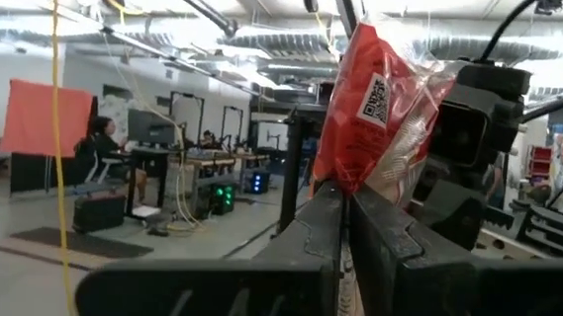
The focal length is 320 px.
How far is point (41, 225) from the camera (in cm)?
376.3
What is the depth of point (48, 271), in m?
2.761
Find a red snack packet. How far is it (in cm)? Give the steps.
Pixel: (390, 92)
Edges: (353, 192), (406, 48)
Size in pixels = sqrt((406 - 353)**2 + (192 - 48)**2) = 153 px
Actual size ~ 5.1 cm
Depth = focal length * actual size / size in pixels = 320 * 5.1 / 153 = 10.7 cm
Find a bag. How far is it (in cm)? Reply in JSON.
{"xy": [100, 207], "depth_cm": 386.9}
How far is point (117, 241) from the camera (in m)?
3.553
